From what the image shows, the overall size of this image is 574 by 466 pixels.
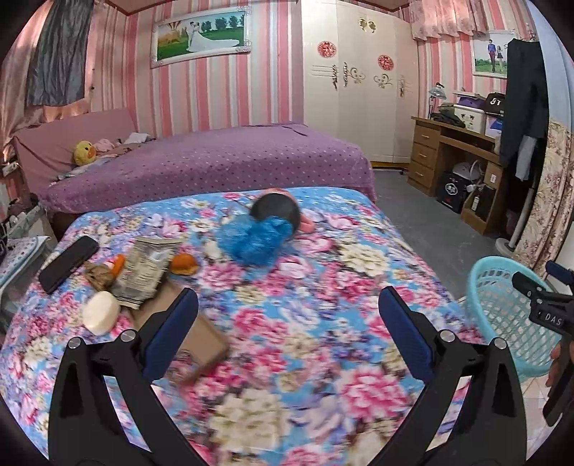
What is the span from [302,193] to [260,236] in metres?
0.214

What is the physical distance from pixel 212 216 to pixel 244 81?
107.12 inches

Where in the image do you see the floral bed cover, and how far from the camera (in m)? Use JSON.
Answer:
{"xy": [305, 287], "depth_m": 0.259}

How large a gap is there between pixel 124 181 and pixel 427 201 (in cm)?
226.6

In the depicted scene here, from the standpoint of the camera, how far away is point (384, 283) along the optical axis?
0.842 ft

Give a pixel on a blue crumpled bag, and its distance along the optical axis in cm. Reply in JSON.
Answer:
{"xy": [257, 240], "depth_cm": 26.9}

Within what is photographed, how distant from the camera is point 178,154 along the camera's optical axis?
3.520 ft

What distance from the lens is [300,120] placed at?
7.512 ft

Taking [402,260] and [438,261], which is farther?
[438,261]

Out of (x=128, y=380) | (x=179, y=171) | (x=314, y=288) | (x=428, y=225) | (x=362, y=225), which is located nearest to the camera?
(x=128, y=380)

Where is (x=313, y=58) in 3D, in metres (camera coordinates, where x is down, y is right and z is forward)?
(-1.798, 0.277, 1.830)

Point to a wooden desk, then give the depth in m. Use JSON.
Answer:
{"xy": [456, 158], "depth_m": 1.624}

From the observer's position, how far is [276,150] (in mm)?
1008

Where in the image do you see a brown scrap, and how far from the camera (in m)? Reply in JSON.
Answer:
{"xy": [99, 276], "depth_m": 0.213}

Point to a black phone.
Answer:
(68,264)

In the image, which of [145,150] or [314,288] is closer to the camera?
[314,288]

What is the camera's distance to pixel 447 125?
1.394 meters

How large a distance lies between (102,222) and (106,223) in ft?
0.063

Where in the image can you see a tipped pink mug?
[278, 212]

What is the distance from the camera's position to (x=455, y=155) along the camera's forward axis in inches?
63.40

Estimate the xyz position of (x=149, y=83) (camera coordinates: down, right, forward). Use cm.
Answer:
(-191.8, -182.2, 204.8)

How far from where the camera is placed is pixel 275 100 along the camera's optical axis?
255.2cm

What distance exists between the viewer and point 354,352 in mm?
176
